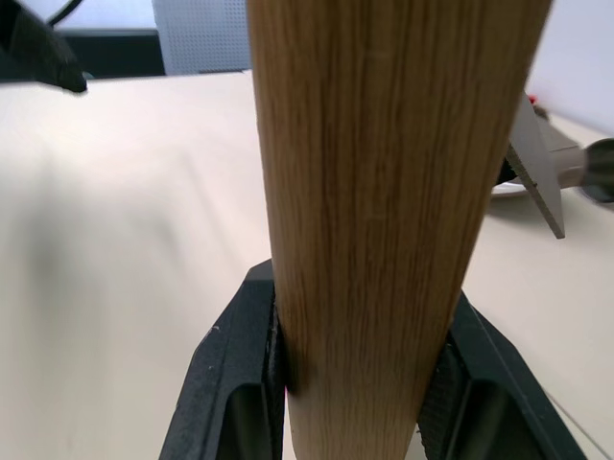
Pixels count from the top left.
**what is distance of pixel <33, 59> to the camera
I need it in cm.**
18.4 cm, roughly.

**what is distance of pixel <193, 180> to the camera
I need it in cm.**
37.2 cm, roughly.

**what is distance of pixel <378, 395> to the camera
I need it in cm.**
6.9 cm, roughly.

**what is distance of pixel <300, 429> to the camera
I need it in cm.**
8.4 cm, roughly.

